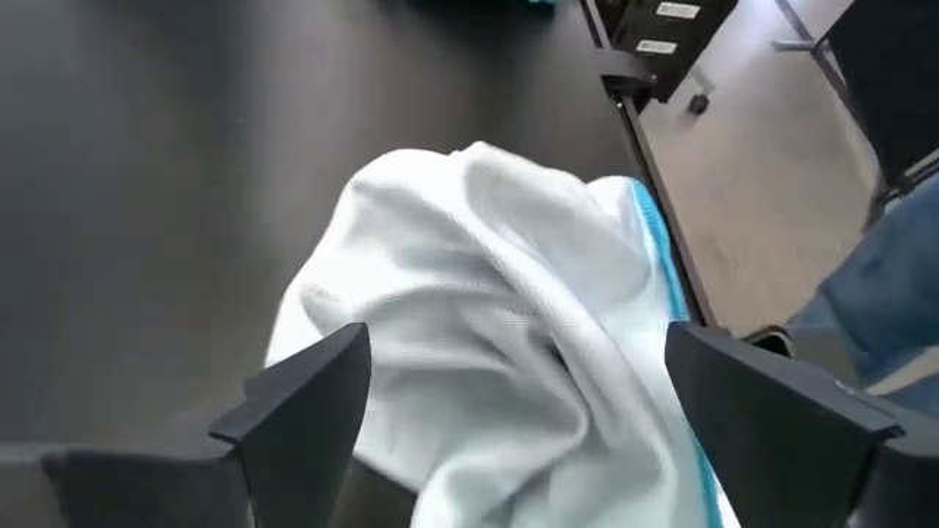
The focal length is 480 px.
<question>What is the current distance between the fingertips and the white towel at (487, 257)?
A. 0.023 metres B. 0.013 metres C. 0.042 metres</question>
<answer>A</answer>
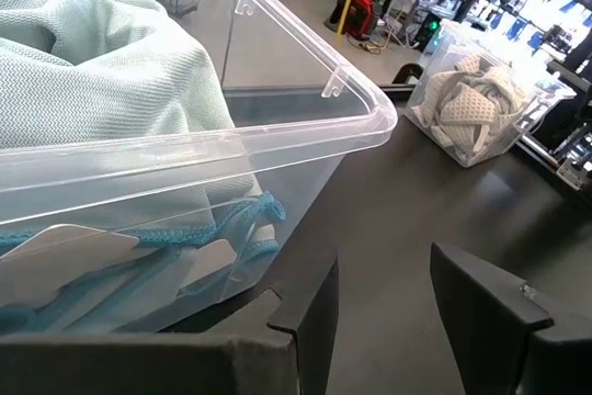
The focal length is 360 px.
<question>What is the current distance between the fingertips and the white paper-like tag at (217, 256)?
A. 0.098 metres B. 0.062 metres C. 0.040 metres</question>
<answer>A</answer>
